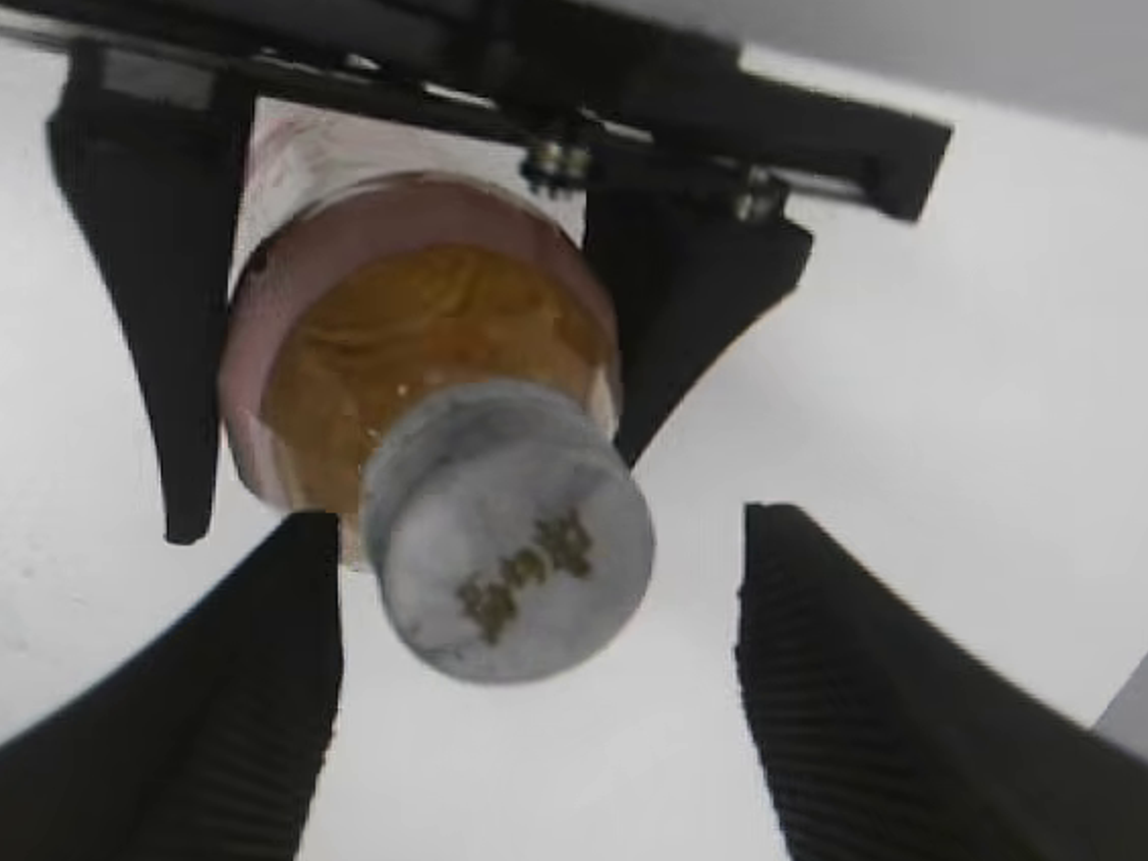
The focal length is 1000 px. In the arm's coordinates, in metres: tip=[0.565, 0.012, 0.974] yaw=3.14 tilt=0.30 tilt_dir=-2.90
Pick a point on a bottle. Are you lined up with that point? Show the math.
Bottle: pixel (414, 332)
Spot straight below the gripper: (346, 241)
Gap right in the picture ~ -0.012 m, after correcting for the viewing angle (in raw pixels, the point is right of the landing spot)
Gap up in the picture ~ 0.029 m, after correcting for the viewing angle (in raw pixels, the point is below the landing spot)
Picture right, in the arm's axes = (cos(yaw), sin(yaw)) = (cos(3.14), sin(3.14)) = (-1.000, 0.002)
Picture up, in the arm's axes = (-sin(yaw), cos(yaw)) = (-0.002, -1.000)
Move = gap right * picture right + gap up * picture up = -0.012 * (-1.000, 0.002) + 0.029 * (-0.002, -1.000) = (0.012, -0.029) m
New position = tip + move = (0.565, 0.012) + (0.012, -0.029) = (0.577, -0.017) m
Length of the move = sqrt(0.012**2 + (-0.029)**2) = 0.031 m
Lined up (within 0.02 m)? 0.031 >= 0.02, so no
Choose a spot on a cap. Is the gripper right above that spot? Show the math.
Cap: pixel (507, 540)
Spot straight below the gripper: (346, 241)
Gap right in the picture ~ -0.010 m, after correcting for the viewing angle (in raw pixels, the point is right of the landing spot)
Gap up in the picture ~ 0.020 m, after correcting for the viewing angle (in raw pixels, the point is below the landing spot)
Picture right, in the arm's axes = (cos(yaw), sin(yaw)) = (cos(3.14), sin(3.14)) = (-1.000, 0.002)
Picture up, in the arm's axes = (-sin(yaw), cos(yaw)) = (-0.002, -1.000)
Move = gap right * picture right + gap up * picture up = -0.010 * (-1.000, 0.002) + 0.020 * (-0.002, -1.000) = (0.010, -0.020) m
New position = tip + move = (0.565, 0.012) + (0.010, -0.020) = (0.575, -0.008) m
Length of the move = sqrt(0.010**2 + (-0.020)**2) = 0.022 m
Lined up (within 0.02 m)? 0.022 >= 0.02, so no
